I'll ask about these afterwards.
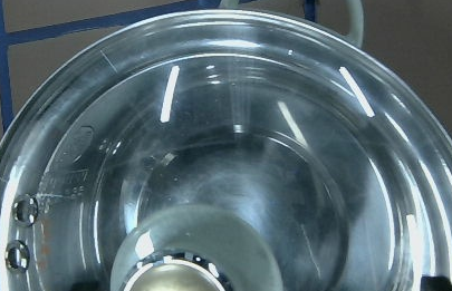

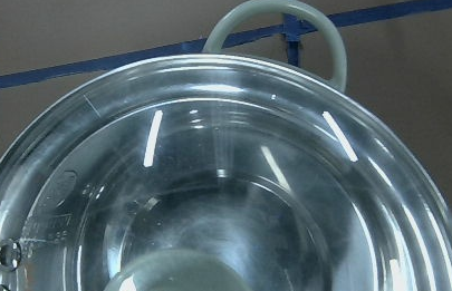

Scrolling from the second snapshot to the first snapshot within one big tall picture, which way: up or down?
Down.

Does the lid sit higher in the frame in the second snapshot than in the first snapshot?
No.

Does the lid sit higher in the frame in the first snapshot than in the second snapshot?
Yes.

